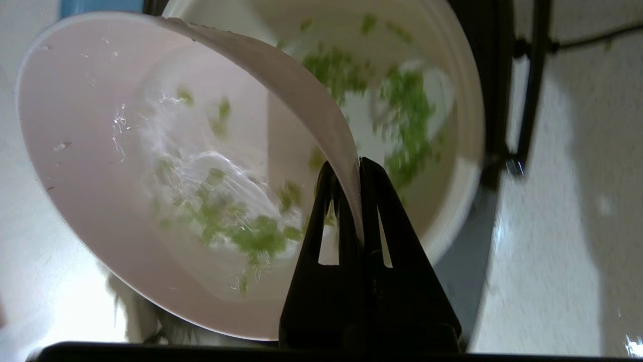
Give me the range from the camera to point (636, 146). 26.7 cm.
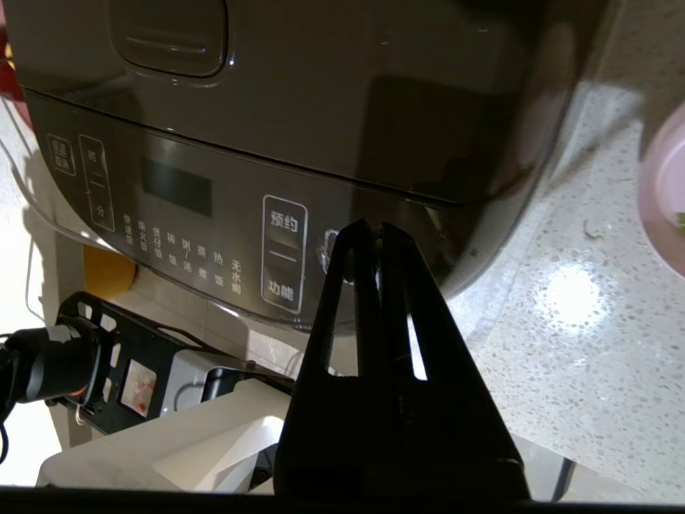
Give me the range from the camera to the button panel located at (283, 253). 17.1 cm.
